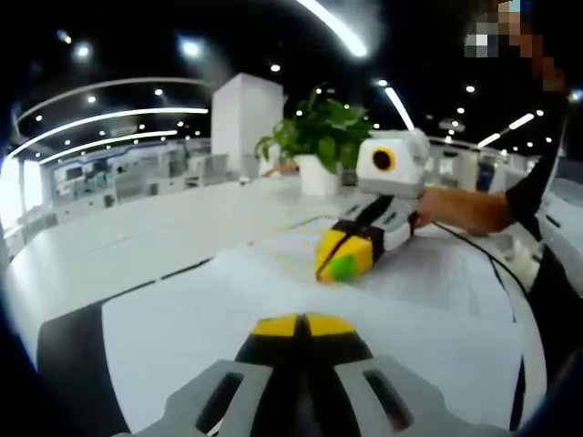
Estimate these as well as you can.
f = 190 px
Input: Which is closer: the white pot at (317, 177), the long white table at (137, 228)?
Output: The long white table.
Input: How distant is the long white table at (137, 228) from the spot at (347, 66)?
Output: 385.2 centimetres.
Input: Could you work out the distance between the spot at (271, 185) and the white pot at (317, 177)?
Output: 31.4 centimetres.
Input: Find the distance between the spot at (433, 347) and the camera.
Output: 8.8 centimetres.
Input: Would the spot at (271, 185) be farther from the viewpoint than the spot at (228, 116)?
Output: No.
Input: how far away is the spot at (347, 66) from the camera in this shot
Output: 256.1 centimetres.
